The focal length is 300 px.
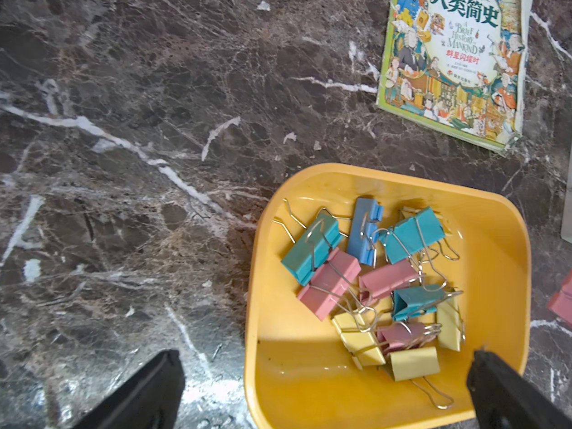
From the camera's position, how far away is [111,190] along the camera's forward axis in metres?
0.216

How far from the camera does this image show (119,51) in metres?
0.216

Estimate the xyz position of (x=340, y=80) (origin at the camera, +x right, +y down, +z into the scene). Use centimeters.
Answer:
(5.0, -11.3, 26.3)

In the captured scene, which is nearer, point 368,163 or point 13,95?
point 13,95

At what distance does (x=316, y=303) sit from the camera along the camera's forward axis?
0.238 meters

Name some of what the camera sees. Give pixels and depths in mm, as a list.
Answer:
- tabletop (89, 112): 212 mm

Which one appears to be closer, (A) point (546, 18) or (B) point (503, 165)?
(B) point (503, 165)

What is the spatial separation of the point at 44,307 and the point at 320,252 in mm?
176

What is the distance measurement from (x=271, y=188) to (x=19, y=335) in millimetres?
171

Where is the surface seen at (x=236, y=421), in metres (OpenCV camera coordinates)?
(-0.034, 0.141, 0.239)

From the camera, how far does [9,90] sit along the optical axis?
201 mm

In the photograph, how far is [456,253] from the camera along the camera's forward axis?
11.21 inches

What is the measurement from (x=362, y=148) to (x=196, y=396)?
22.2cm

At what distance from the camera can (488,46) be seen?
30.6cm

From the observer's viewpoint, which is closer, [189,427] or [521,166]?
[189,427]

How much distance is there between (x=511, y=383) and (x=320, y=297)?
16.6 centimetres

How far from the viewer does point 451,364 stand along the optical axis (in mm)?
265

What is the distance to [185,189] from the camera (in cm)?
22.8
